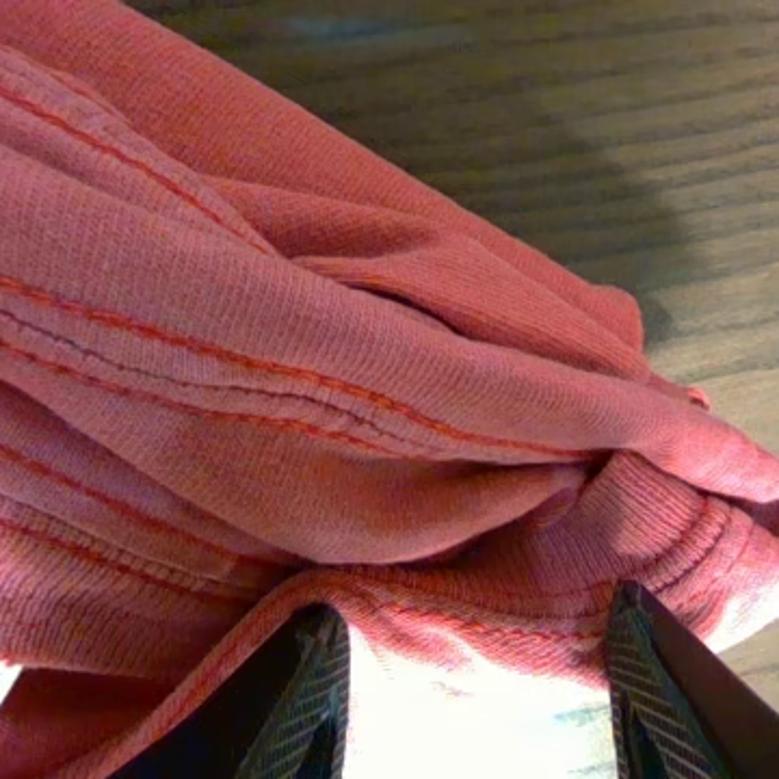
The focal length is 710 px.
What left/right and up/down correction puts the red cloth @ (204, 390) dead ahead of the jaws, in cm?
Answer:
Left: 3.3 centimeters, up: 3.5 centimeters.
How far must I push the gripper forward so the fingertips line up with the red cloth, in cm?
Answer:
~0.6 centimeters.
